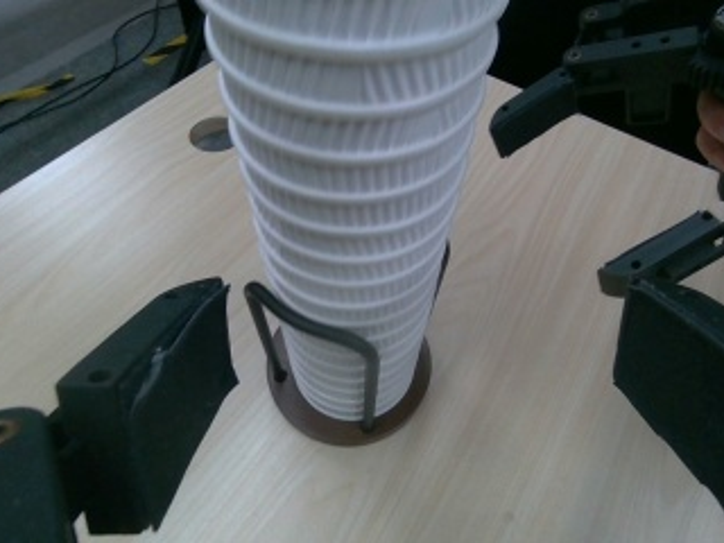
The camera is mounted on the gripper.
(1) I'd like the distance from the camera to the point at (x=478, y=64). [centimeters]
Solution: 12.7
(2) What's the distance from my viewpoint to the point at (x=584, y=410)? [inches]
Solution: 12.6
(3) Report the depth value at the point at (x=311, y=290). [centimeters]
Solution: 18.5
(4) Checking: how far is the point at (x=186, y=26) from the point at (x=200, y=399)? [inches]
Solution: 69.4
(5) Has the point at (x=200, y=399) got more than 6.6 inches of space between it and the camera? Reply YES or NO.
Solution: NO
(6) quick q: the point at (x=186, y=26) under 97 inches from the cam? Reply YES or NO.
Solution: YES
